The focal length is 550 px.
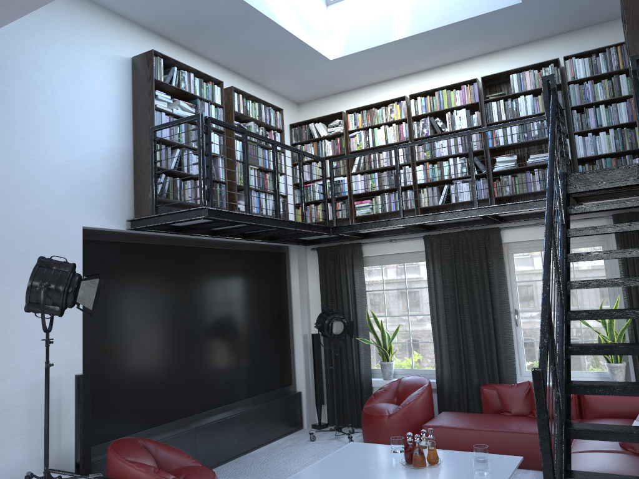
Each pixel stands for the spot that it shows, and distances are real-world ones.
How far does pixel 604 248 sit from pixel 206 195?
432cm

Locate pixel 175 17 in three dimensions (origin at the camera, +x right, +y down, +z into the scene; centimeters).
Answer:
(-143, -198, 548)

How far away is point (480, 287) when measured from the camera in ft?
21.3

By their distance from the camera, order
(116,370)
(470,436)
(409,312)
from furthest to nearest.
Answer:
1. (409,312)
2. (470,436)
3. (116,370)

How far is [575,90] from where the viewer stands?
599 centimetres

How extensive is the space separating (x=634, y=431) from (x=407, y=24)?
4.86 m

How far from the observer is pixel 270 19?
5617mm

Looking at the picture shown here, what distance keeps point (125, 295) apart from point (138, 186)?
103 cm

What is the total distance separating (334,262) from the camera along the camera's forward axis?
7480mm

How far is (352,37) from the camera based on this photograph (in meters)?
6.56

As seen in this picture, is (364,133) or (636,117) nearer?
(636,117)

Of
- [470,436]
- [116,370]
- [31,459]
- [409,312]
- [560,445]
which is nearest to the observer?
[560,445]

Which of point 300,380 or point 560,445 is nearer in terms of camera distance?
point 560,445

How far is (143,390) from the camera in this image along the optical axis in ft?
17.1

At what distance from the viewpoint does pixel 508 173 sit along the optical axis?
21.2 feet

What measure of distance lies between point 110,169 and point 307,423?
4.27 m

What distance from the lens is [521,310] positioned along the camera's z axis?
6448mm

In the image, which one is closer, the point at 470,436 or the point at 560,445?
the point at 560,445

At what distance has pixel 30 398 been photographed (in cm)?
415

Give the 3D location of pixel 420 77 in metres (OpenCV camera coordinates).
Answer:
(1.32, -1.82, 7.20)

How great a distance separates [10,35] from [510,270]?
219 inches

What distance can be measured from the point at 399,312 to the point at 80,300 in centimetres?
446

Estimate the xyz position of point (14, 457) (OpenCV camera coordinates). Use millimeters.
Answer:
(-2203, 1737, 3997)
